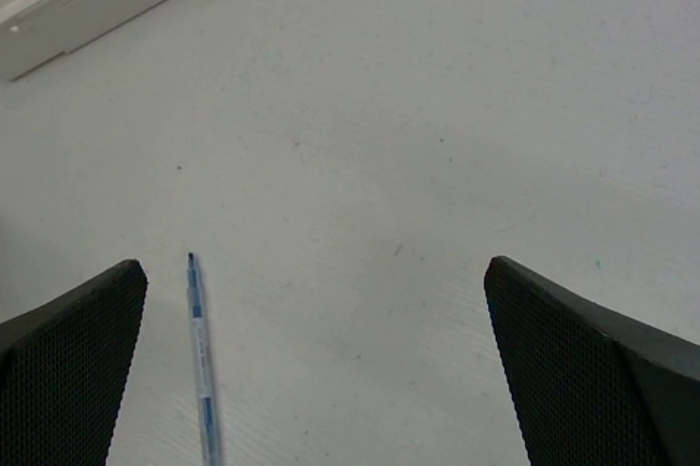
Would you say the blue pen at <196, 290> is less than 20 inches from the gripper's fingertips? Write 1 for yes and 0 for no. 1
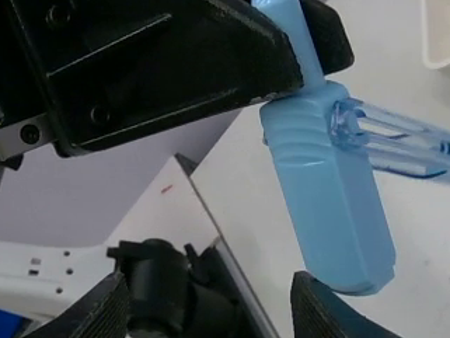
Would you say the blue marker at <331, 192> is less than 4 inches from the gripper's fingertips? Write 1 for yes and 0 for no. 1
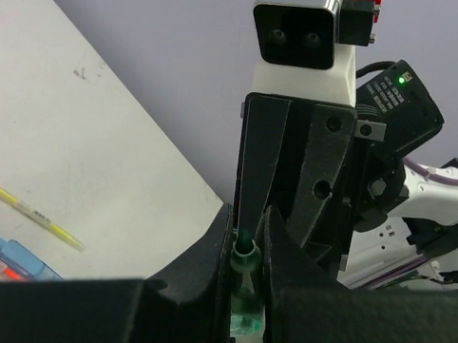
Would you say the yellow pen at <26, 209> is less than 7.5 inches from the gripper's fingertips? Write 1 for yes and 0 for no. 0
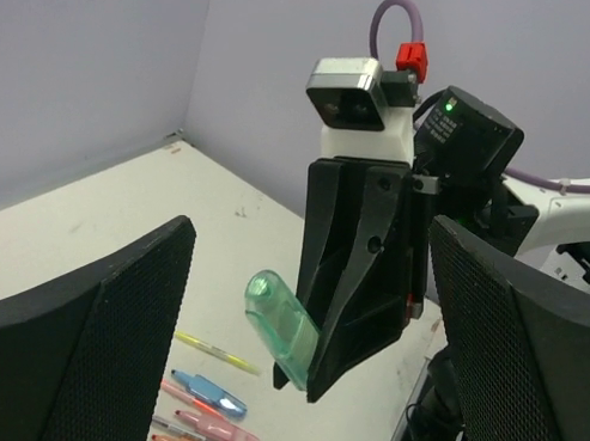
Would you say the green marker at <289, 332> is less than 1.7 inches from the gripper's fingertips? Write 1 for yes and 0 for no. 0
